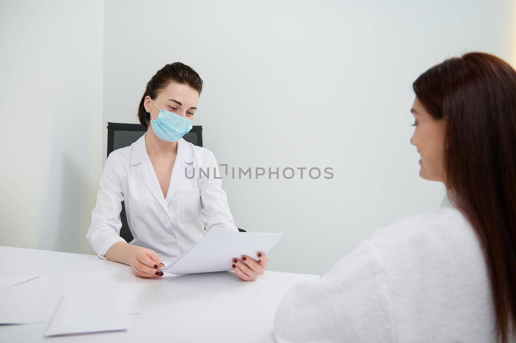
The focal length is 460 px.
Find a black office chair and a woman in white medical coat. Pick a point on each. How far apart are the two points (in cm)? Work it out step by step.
Black office chair: pixel (127, 139), depth: about 172.2 cm
Woman in white medical coat: pixel (163, 185), depth: about 146.8 cm
Gap in the image plane: about 25.1 cm
Depth gap = 172.2 - 146.8 = 25.4 cm
Total distance = sqrt(gap in the image plane^2 + depth gap^2) = sqrt(25.1^2 + 25.4^2) = 35.7 cm
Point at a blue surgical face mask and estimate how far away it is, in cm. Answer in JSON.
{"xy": [170, 125], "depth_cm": 144.3}
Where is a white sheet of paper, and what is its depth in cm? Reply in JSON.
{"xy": [221, 251], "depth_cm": 100.8}
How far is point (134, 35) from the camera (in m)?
1.973
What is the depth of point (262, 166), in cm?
191.1
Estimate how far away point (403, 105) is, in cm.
176.2
